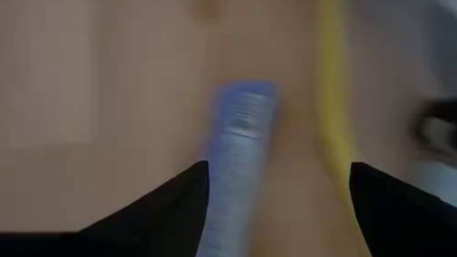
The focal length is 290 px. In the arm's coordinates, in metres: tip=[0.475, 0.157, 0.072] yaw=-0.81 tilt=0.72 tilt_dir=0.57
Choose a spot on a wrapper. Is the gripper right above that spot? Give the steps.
Wrapper: pixel (233, 164)
Going straight down, the gripper lands at: (248, 195)
Error right in the picture ≈ -0.010 m
Error up in the picture ≈ 0.016 m
Picture right, in the arm's axes = (cos(yaw), sin(yaw)) = (cos(-0.81), sin(-0.81)) = (0.689, -0.724)
Picture up, in the arm's axes = (-sin(yaw), cos(yaw)) = (0.724, 0.689)
Move = error right × picture right + error up × picture up = -0.010 × (0.689, -0.724) + 0.016 × (0.724, 0.689) = (0.005, 0.018) m
Target = tip + move = (0.475, 0.157) + (0.005, 0.018) = (0.480, 0.175) m
Distance to move = √(0.005² + 0.018²) = 0.019 m
Lined up (within 0.02 m)? 0.019 < 0.02, so yes
